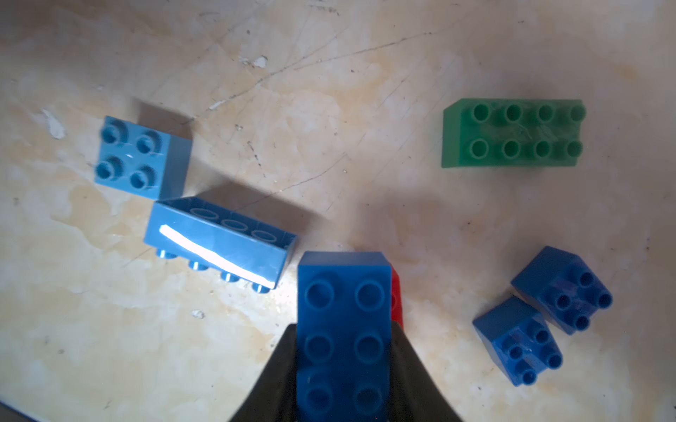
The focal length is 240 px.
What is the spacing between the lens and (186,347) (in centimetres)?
14.6

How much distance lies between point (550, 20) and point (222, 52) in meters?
0.19

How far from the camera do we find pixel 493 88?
139 millimetres

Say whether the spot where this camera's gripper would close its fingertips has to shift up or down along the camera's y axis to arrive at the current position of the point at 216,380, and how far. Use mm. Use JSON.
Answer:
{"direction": "down", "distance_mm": 50}

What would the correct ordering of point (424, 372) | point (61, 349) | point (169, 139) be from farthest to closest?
point (61, 349) > point (169, 139) > point (424, 372)

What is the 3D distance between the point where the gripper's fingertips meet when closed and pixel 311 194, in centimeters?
7.5

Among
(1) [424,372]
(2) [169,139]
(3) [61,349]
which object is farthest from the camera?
(3) [61,349]

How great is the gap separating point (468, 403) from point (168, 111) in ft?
0.82

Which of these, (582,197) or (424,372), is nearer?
(424,372)

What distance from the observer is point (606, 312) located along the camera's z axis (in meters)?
0.15

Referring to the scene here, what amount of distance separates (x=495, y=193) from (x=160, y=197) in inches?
7.39

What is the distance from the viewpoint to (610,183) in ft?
0.48

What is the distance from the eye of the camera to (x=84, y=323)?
0.14 meters

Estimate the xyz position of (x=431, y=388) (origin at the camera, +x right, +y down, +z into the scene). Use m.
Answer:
(0.025, 0.045, 0.064)

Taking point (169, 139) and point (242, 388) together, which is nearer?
point (169, 139)

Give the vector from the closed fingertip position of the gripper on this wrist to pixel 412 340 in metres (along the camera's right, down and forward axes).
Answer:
(0.046, 0.028, 0.055)

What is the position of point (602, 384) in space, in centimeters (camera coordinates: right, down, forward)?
(17.6, 11.0, 15.8)

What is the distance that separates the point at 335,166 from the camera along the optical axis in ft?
0.46

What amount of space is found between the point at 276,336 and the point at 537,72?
0.707ft

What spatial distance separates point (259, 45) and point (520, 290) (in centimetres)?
20.1

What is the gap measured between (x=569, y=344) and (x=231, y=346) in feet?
0.71

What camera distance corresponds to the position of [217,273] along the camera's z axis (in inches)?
5.60

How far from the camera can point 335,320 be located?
0.08 metres

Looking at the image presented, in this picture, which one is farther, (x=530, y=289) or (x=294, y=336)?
(x=530, y=289)

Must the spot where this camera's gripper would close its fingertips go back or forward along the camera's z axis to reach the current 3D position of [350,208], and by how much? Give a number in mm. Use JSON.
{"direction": "forward", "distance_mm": 46}

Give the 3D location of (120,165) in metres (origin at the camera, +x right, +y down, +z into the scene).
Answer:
(-0.108, -0.020, 0.117)

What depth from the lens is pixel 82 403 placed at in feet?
0.48
